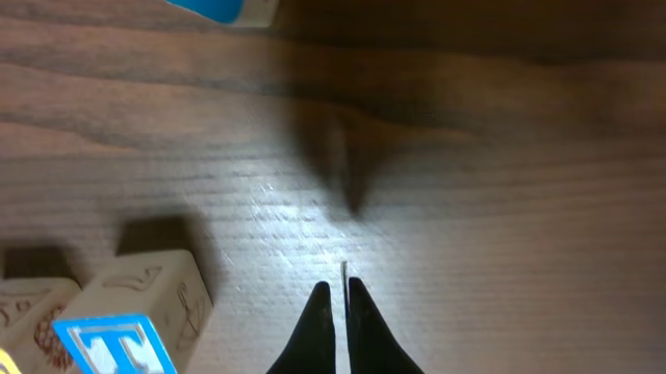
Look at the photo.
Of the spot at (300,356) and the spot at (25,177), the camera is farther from the spot at (25,177).
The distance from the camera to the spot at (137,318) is 9.3 centimeters.
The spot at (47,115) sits 9.9 centimeters from the camera.
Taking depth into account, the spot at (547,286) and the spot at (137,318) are 13.3 centimeters apart.
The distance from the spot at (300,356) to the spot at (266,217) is 5.7 centimeters.
